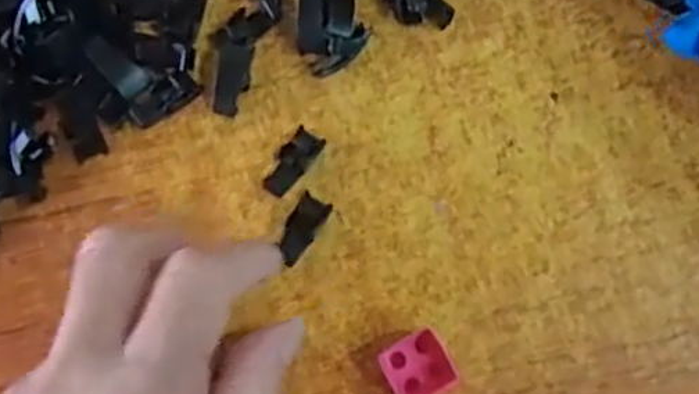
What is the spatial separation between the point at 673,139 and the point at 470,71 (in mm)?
77

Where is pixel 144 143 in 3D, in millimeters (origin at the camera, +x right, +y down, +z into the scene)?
(-76, -20, 302)

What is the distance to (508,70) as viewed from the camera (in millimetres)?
297

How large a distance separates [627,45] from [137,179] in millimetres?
187

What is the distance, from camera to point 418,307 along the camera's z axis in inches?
11.33

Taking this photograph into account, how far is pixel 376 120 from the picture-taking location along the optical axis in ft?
0.97

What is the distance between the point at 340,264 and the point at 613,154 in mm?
106

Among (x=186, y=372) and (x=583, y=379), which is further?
(x=583, y=379)

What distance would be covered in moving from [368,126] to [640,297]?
0.11 metres

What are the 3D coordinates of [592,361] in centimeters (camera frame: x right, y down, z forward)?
(8.4, 5.6, 28.0)

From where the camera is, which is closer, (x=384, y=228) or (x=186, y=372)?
(x=186, y=372)

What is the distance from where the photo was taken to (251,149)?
29.9cm

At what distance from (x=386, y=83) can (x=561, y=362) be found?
11.6 cm

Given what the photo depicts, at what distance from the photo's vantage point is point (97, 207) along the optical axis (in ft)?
0.99

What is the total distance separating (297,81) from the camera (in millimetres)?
302

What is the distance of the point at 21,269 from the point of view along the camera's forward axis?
0.30 meters

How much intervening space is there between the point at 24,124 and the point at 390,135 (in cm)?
13.3

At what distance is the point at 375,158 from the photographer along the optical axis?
0.29 metres

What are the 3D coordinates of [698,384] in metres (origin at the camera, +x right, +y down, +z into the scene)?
(0.118, 0.064, 0.276)

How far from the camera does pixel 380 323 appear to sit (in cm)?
28.8

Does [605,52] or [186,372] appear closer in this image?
[186,372]
